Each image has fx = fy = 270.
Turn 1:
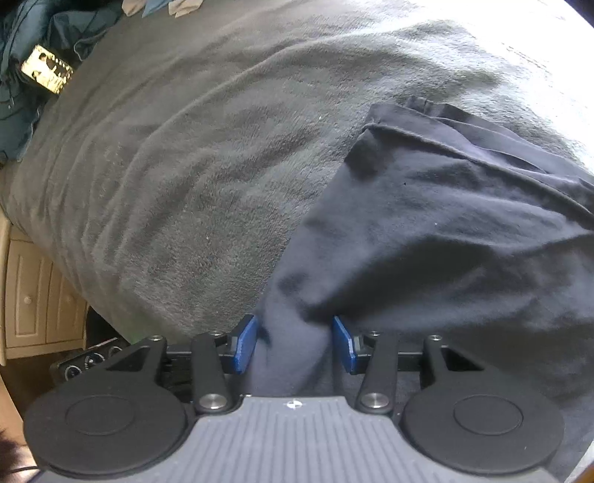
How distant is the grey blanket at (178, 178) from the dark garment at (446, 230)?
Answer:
20.3 centimeters
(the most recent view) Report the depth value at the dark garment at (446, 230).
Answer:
11.3 centimeters
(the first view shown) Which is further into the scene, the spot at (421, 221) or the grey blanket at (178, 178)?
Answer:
the grey blanket at (178, 178)
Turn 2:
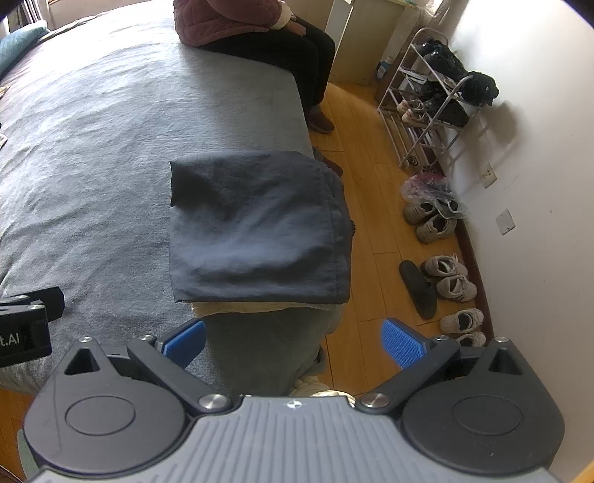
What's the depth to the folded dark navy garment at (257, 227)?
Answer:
37.2 centimeters
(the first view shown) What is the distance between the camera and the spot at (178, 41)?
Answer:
24.7 centimeters
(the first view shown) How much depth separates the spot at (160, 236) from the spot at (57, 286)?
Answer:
47.3 centimeters
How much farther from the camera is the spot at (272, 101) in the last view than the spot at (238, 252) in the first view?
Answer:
40.9 centimeters
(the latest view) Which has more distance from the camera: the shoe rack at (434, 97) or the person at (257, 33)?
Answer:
the shoe rack
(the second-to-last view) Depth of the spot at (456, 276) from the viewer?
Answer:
11.6 centimeters
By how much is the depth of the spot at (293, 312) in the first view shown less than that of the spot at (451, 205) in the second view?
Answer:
92.4 centimeters
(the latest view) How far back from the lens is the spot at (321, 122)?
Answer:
121.5 centimeters
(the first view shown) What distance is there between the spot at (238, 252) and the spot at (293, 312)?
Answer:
7.3 centimeters
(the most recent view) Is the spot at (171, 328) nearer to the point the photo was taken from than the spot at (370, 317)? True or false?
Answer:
true
